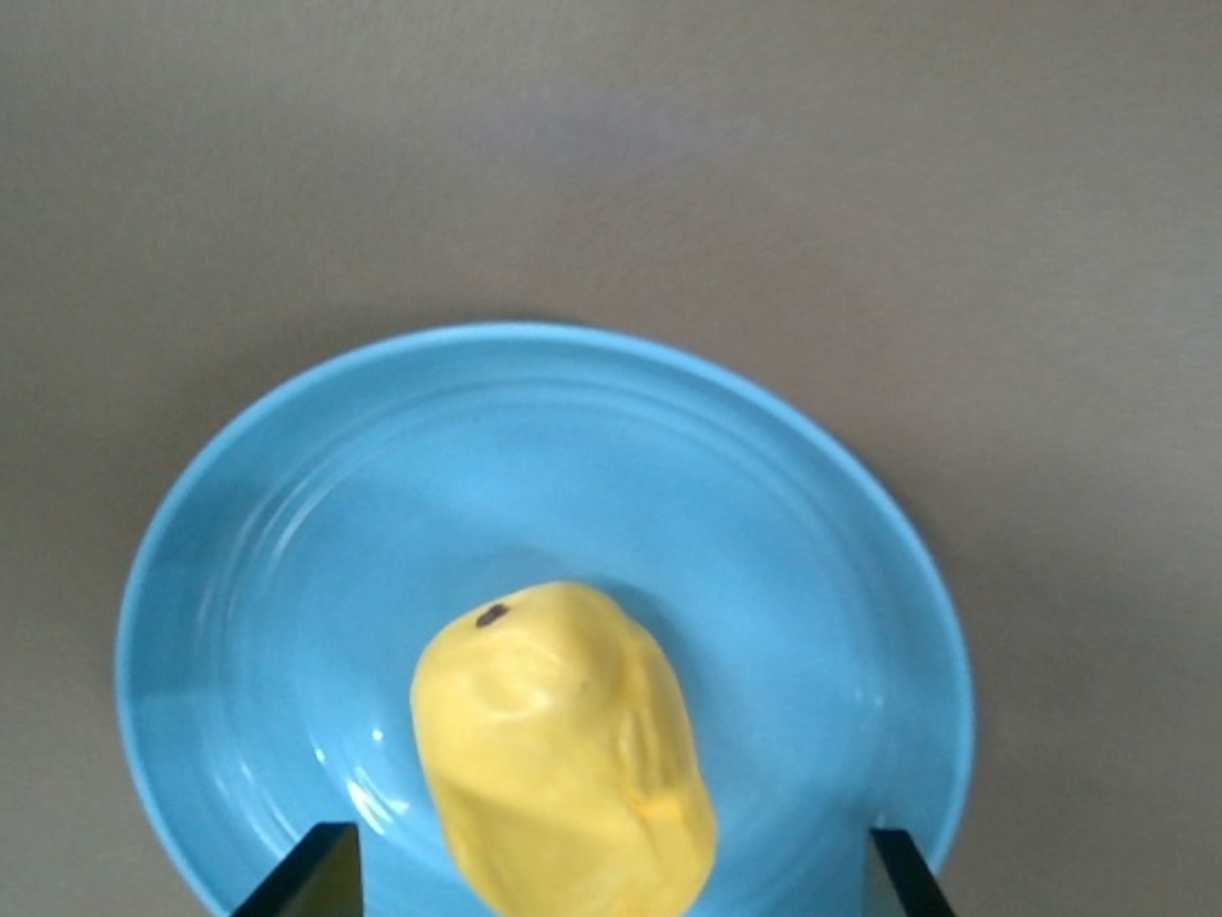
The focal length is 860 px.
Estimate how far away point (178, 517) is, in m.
0.185
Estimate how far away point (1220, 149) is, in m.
0.176
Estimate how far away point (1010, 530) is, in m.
0.203
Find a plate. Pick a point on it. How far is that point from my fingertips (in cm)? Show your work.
Where the fingertips would meet: pixel (619, 847), depth ≈ 16.4 cm
Plate: pixel (437, 470), depth ≈ 19.7 cm
Forward = object depth − fingertip depth = 19.7 − 16.4 = 3.3 cm
Right of the fingertips ≈ -4.4 cm
Down from the fingertips ≈ -7.5 cm
Total distance = √(forward² + right² + down²) = √(3.3² + (-4.4)² + (-7.5)²) = 9.3 cm
